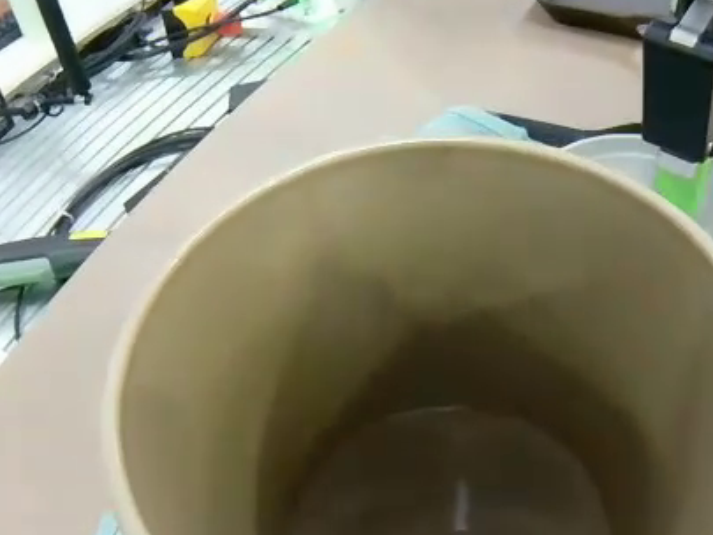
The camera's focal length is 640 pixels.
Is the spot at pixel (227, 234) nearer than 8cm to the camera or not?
No.
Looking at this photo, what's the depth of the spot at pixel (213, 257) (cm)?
Around 10.8cm.
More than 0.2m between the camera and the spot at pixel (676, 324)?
No.
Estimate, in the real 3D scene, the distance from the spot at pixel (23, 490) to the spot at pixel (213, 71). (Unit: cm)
67.8cm
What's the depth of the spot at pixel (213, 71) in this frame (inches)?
It's about 32.5in away.
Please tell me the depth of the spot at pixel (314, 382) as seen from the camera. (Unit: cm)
Estimated at 13.3cm.
